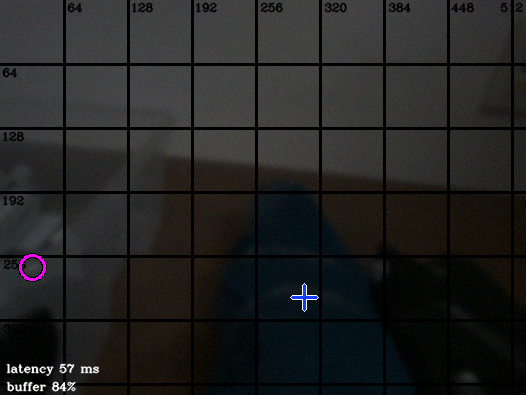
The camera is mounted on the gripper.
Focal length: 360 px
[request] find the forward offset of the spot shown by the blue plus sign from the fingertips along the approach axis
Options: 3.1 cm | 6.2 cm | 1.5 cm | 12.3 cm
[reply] 12.3 cm
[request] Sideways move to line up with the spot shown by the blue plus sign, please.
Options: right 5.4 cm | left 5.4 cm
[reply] right 5.4 cm
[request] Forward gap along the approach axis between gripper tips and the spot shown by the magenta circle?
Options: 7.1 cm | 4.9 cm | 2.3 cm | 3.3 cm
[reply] 7.1 cm
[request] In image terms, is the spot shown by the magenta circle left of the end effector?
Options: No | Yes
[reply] Yes
